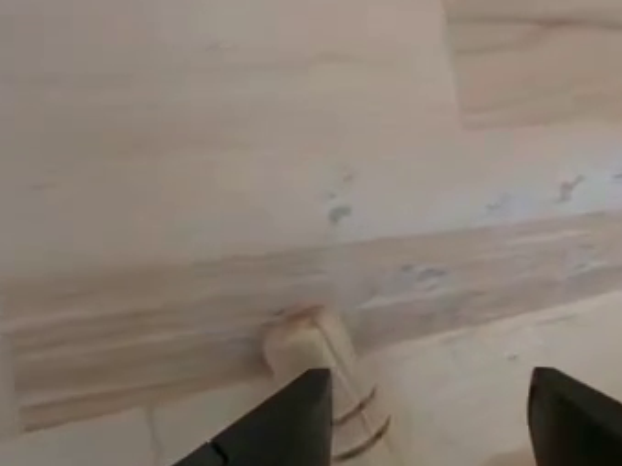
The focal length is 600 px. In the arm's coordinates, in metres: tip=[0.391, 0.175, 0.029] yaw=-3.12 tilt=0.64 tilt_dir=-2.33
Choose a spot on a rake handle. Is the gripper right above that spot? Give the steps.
Rake handle: pixel (364, 455)
Spot straight below the gripper: (370, 382)
Error right in the picture ≈ -0.002 m
Error up in the picture ≈ -0.016 m
Picture right, in the arm's axes = (cos(yaw), sin(yaw)) = (cos(-3.12), sin(-3.12)) = (-1.000, -0.022)
Picture up, in the arm's axes = (-sin(yaw), cos(yaw)) = (0.022, -1.000)
Move = error right × picture right + error up × picture up = -0.002 × (-1.000, -0.022) + (-0.016) × (0.022, -1.000) = (0.002, 0.016) m
Target = tip + move = (0.391, 0.175) + (0.002, 0.016) = (0.393, 0.191) m
Distance to move = √(0.002² + 0.016²) = 0.016 m
Lined up (within 0.02 m)? 0.016 < 0.02, so yes
